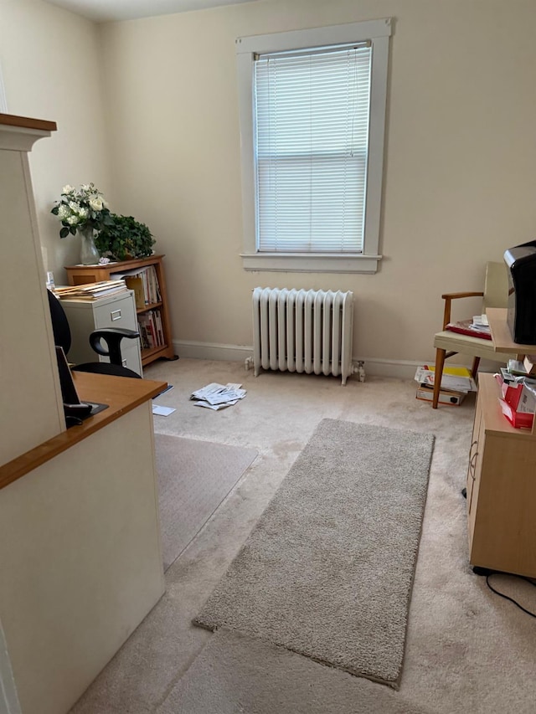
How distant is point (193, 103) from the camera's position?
11.7ft

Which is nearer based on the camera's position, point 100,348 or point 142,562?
point 142,562

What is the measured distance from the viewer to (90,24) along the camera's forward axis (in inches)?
139

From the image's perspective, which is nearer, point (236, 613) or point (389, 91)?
point (236, 613)

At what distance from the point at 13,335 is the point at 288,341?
2.61 metres

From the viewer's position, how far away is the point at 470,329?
289cm

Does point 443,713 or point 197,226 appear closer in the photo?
point 443,713

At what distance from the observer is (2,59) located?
287cm

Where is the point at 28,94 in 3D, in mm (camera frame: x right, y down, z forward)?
(-1549, -1698, 3061)

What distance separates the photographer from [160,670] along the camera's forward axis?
136 cm

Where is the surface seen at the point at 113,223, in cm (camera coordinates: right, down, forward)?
(-110, -95, 338)

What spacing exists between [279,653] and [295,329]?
94.9 inches

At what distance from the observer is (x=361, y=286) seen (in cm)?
354

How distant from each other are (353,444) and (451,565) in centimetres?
94

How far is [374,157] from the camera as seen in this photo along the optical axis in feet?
10.6

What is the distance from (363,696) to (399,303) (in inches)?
105

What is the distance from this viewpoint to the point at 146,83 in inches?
143

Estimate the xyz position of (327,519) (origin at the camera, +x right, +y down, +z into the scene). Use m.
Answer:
(0.25, 0.69, 2.01)

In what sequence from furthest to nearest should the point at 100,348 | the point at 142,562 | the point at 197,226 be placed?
the point at 197,226 → the point at 100,348 → the point at 142,562

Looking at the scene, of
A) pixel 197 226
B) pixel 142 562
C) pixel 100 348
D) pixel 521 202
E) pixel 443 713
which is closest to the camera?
pixel 443 713

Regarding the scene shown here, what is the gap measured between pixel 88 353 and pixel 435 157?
102 inches

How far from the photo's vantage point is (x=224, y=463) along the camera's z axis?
2467mm

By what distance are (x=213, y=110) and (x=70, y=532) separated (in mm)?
3237
